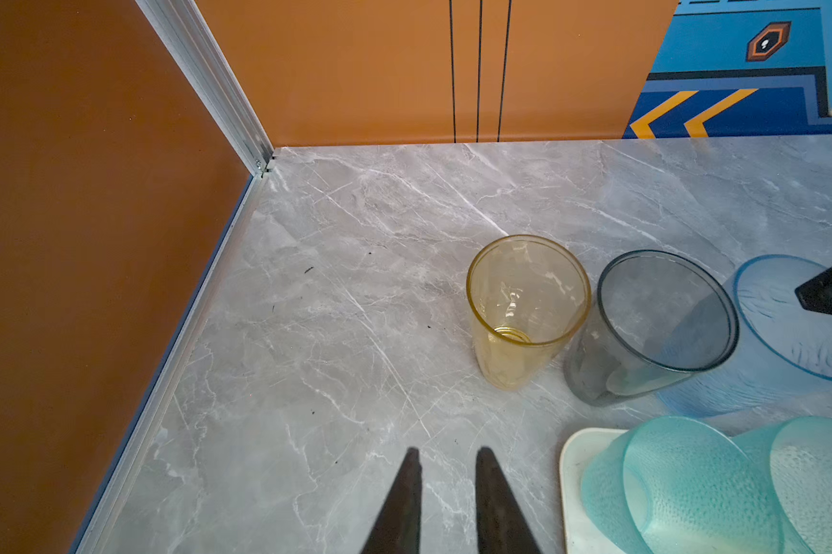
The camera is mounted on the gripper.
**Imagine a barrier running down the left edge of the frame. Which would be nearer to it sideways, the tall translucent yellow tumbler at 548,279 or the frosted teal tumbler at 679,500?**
The tall translucent yellow tumbler.

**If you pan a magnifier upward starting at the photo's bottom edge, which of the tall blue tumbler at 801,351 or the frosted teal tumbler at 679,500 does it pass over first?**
The frosted teal tumbler.

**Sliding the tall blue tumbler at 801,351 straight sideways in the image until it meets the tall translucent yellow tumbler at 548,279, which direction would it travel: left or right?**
Left.

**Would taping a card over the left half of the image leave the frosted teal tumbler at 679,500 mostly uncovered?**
Yes.

